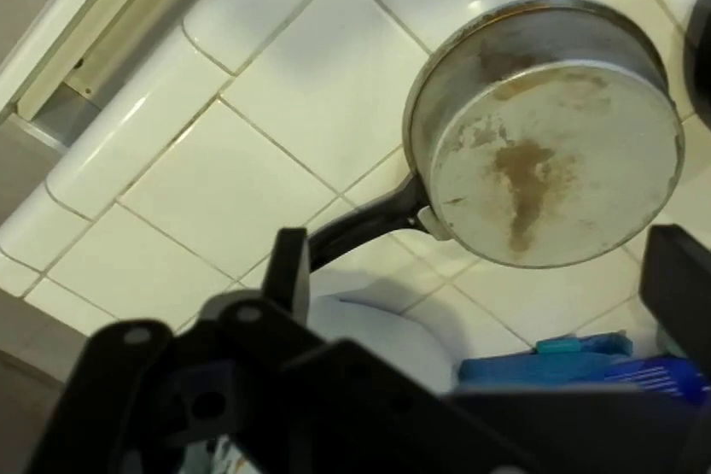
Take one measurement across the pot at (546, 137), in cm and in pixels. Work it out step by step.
Actual size ~ 14.8 cm
Opposite edges: (495, 10), (497, 262)
Apparent size = sqrt((497 - 495)**2 + (262 - 10)**2) = 252 px
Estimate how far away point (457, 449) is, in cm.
7.3
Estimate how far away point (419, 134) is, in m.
0.362
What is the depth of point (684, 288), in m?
0.140
